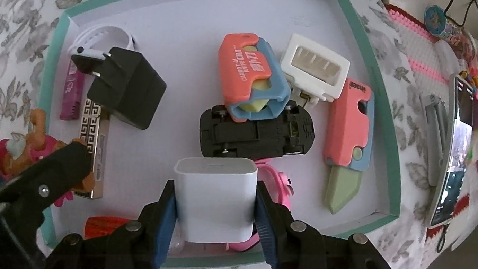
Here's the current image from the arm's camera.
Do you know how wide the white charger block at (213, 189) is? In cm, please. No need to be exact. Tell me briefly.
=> Best guess: 4 centimeters.
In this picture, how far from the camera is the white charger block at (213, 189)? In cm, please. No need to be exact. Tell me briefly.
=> Maybe 10 centimeters.
